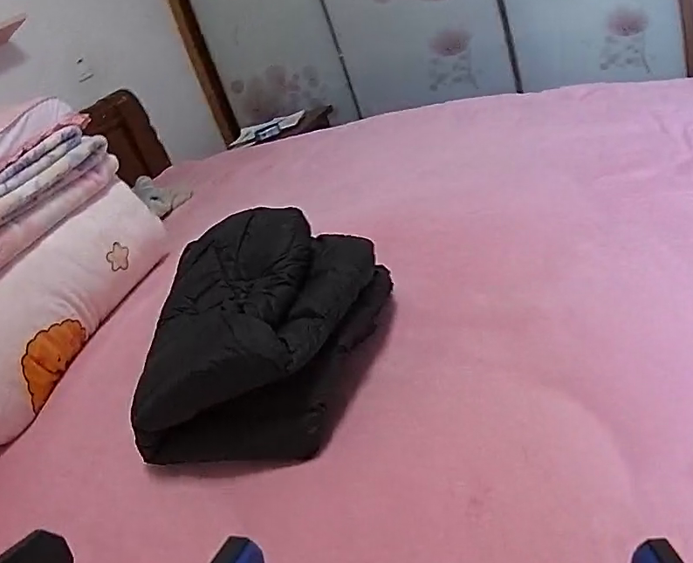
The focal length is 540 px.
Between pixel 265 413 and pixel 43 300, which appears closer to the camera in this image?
pixel 265 413

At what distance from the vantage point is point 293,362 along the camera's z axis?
1.538ft

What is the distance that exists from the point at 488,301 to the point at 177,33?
2.199 m

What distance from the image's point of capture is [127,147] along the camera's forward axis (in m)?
1.778

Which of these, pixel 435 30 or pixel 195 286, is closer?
pixel 195 286

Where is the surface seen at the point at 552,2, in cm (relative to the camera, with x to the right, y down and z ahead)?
(69.5, -109.6, 172.6)

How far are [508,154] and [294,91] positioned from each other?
61.67 inches

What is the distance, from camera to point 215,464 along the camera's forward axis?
547mm

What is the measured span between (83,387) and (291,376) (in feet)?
1.693

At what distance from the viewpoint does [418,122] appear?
4.499 ft

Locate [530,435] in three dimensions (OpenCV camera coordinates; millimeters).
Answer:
(158, 131, 429)

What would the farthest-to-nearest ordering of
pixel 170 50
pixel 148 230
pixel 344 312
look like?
pixel 170 50 → pixel 148 230 → pixel 344 312

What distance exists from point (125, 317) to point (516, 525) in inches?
33.72

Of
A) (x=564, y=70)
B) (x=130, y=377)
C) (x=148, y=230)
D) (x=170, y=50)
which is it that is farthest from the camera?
(x=170, y=50)

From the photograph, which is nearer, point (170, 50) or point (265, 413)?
point (265, 413)

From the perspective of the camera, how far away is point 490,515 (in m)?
0.377

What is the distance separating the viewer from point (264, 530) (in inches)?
17.64

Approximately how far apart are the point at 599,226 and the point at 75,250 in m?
0.901

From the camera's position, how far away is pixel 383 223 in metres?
0.893

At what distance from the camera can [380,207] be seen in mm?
954

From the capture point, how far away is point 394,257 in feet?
2.563

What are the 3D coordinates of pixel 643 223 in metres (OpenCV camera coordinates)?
(0.395, -0.096, 0.649)

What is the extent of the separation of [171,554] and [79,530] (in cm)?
17.2
